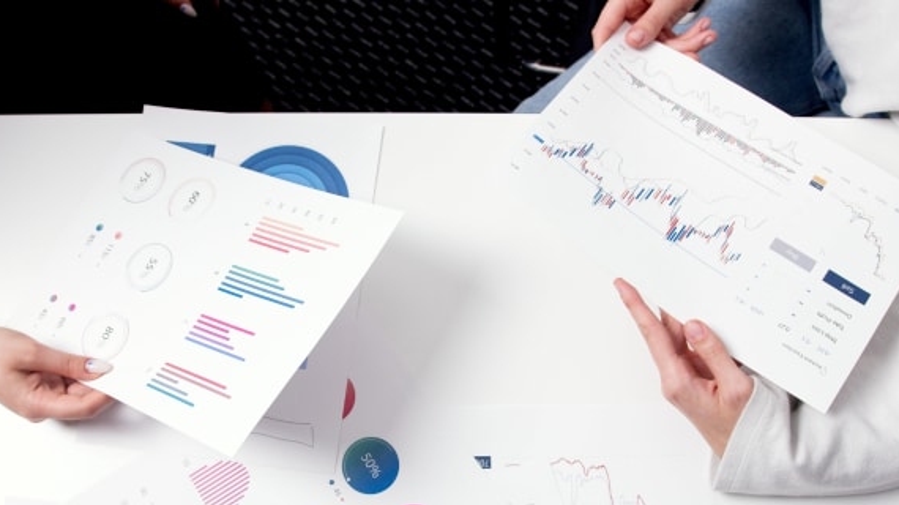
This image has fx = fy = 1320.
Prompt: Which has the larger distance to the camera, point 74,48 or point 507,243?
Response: point 74,48

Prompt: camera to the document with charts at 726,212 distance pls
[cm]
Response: 97.0

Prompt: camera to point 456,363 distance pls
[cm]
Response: 101.8

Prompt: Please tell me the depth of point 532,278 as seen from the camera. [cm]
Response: 103.4

